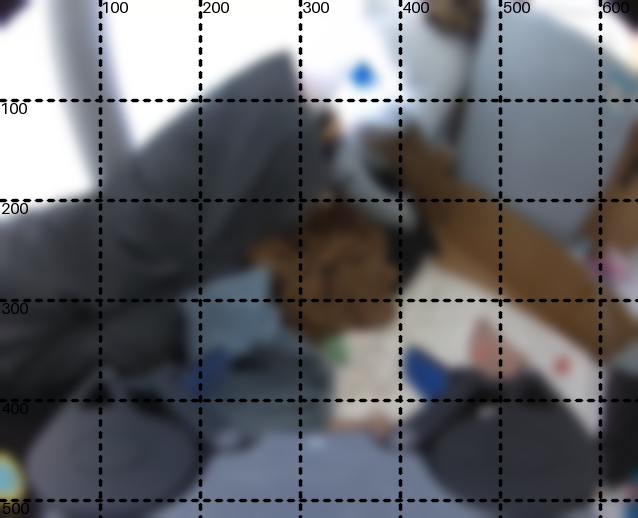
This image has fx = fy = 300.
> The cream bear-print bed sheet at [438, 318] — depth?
about 686 mm
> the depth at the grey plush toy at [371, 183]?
about 677 mm
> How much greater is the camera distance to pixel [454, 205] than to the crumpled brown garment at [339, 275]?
about 149 mm
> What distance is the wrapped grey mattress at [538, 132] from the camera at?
about 511 mm
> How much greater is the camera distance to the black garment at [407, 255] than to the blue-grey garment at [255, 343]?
about 280 mm
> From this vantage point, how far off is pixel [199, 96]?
about 462 mm
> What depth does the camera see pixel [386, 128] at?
about 691 mm
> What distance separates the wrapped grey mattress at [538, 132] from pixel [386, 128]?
about 413 mm
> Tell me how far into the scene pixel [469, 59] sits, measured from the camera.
about 530 mm
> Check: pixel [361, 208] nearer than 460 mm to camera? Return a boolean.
false
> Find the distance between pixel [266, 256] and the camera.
about 604 mm
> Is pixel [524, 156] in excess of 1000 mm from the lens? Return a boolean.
false
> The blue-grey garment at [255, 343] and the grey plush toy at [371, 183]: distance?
about 470 mm
